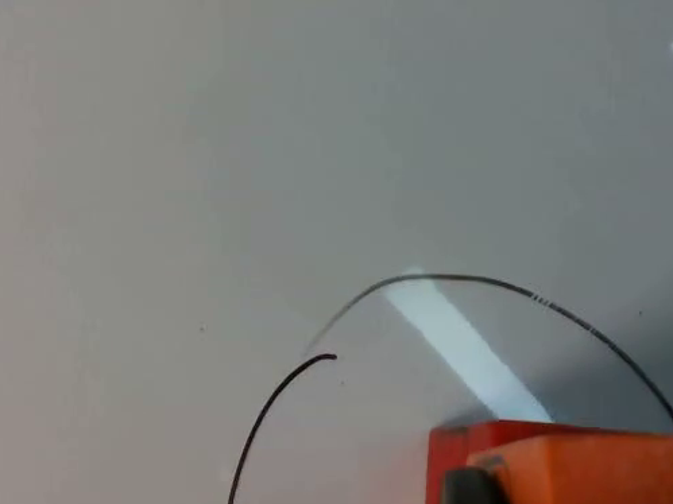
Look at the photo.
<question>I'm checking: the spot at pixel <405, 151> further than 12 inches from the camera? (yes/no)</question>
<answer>No</answer>
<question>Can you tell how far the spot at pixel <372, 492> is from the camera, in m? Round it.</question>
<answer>About 0.20 metres</answer>
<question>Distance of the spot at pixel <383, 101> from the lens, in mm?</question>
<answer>About 235 millimetres</answer>
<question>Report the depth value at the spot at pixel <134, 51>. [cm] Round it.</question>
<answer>About 23 centimetres</answer>
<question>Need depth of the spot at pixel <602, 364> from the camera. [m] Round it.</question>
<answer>About 0.22 metres</answer>
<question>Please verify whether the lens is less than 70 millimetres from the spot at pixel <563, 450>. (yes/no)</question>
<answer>No</answer>
